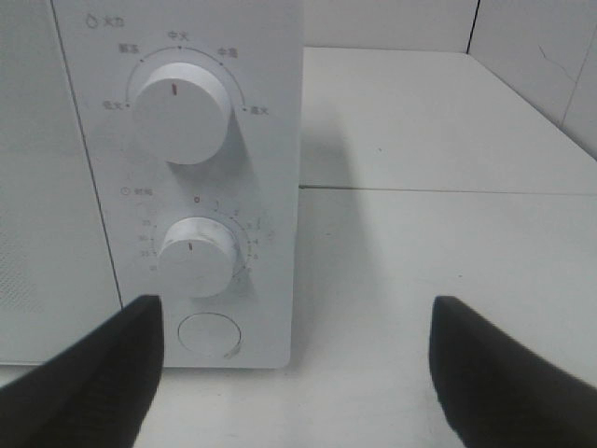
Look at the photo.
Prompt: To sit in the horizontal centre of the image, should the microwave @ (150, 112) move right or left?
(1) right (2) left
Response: 1

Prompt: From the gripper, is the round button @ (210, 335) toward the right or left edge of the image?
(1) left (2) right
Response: 1

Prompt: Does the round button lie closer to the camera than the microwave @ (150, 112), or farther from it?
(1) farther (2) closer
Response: 1

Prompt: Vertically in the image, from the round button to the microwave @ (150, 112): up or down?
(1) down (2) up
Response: 2

